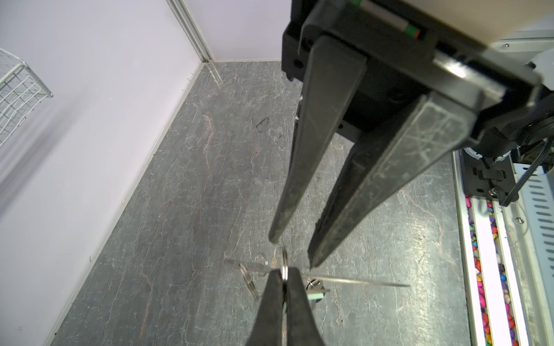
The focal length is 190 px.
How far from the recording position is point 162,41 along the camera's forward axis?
1.908 ft

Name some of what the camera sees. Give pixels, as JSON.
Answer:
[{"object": "pale green tag", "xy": [317, 297]}]

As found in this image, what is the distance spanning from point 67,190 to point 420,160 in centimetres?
61.7

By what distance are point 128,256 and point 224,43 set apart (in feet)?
2.159

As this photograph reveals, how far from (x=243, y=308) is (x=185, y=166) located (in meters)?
0.345

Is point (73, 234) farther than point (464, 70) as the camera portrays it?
Yes

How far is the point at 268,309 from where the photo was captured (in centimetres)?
6.9

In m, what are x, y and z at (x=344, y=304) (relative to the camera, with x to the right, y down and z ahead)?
(0.105, 0.202, 0.314)

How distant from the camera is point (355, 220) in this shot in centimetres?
7.5

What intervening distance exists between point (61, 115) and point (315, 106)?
1.870ft

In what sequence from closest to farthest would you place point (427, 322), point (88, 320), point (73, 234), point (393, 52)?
point (393, 52) → point (427, 322) → point (88, 320) → point (73, 234)

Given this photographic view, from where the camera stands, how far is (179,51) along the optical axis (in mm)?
635

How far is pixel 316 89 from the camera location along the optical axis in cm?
7.1

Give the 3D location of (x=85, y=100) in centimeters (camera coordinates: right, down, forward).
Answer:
(-43.0, -14.6, 42.9)

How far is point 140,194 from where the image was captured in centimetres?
50.1

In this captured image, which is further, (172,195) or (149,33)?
(149,33)

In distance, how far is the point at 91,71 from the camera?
43.2 cm

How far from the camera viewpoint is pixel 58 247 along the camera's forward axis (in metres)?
0.412
